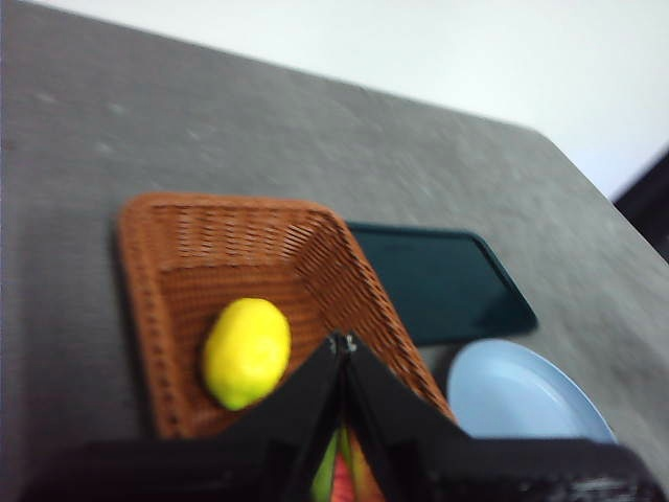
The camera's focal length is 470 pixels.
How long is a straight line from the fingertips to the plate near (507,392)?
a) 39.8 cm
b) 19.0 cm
a
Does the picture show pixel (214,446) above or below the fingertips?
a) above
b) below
b
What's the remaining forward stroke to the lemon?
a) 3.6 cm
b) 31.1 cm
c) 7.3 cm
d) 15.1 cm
d
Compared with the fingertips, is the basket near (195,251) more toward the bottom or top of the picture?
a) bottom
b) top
b
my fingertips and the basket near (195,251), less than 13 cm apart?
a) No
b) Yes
a
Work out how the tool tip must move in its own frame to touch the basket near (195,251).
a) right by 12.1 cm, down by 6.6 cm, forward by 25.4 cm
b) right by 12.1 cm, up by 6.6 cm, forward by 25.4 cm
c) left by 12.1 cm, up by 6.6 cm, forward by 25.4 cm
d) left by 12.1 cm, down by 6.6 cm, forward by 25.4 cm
d
